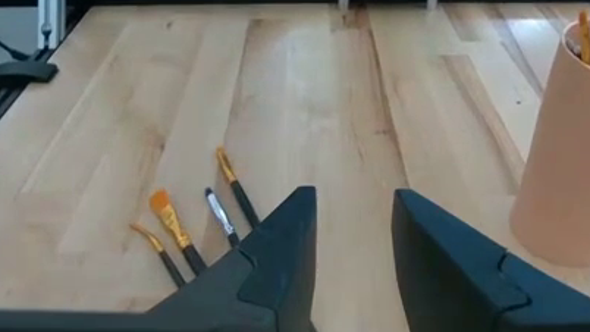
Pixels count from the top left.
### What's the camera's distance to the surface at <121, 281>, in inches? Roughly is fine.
11 in

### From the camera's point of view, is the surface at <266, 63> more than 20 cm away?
yes

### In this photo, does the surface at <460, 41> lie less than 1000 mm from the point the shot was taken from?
yes

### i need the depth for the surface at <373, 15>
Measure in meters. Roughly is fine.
0.55 m

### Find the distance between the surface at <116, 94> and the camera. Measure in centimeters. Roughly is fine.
44 cm

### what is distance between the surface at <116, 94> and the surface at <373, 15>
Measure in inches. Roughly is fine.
12 in

